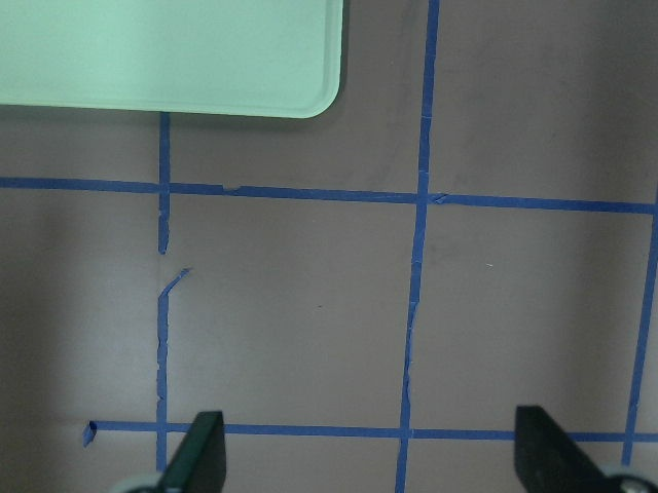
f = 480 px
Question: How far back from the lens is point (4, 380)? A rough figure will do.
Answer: Depth: 46 cm.

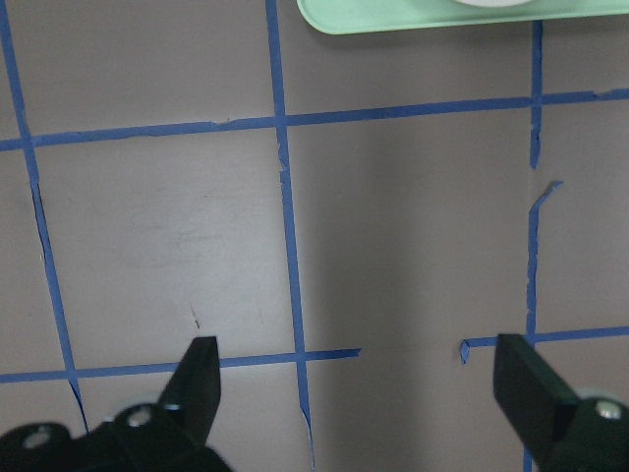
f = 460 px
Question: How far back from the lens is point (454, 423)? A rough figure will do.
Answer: Depth: 50 cm.

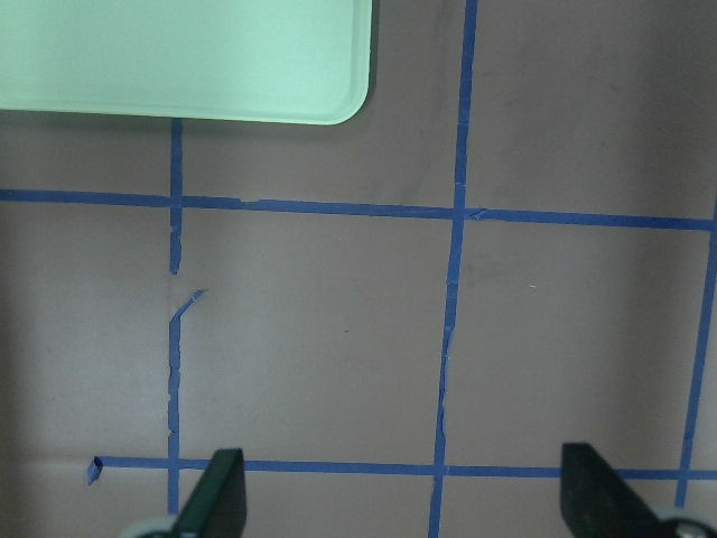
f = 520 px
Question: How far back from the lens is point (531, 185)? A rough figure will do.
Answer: Depth: 45 cm.

